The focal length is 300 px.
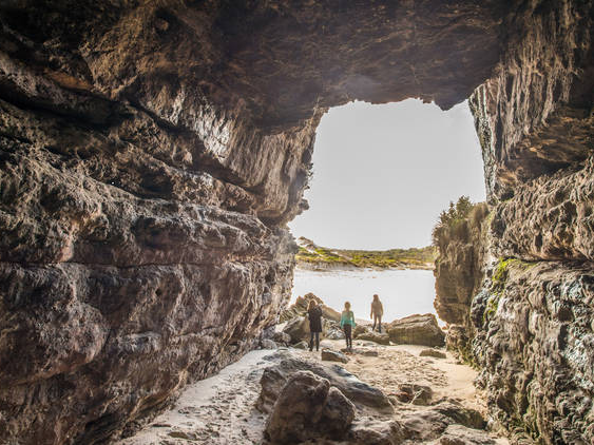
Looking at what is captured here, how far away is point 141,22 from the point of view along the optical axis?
17.2ft

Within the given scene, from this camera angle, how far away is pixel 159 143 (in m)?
6.41

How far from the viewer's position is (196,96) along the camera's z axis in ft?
23.4

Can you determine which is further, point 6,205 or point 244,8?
point 244,8

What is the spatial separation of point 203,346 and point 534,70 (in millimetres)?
8218

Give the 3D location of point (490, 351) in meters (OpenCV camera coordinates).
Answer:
(4.18, 2.80, 6.35)

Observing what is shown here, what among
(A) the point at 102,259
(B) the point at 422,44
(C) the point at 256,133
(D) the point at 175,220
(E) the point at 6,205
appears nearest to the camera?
(E) the point at 6,205

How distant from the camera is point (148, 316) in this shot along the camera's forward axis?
509 centimetres

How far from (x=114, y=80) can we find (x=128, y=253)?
2.95 m

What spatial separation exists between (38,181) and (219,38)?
4.62 meters

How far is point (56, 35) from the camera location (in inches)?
172

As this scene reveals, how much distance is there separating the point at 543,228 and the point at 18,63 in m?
8.54

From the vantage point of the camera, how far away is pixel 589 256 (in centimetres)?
401

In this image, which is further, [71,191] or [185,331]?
[185,331]

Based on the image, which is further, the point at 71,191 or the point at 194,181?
the point at 194,181

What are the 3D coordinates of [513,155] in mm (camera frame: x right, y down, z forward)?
(4693, -1448, 6341)

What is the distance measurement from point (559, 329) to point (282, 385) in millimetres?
4822

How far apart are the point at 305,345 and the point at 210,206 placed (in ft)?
24.9

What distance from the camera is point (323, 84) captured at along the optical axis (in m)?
8.21

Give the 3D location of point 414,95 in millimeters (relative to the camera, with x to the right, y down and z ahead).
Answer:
(3417, -3688, 8654)

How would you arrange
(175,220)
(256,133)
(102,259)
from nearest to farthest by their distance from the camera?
1. (102,259)
2. (175,220)
3. (256,133)

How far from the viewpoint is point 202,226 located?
627 centimetres

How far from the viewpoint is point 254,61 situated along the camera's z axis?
7243 mm
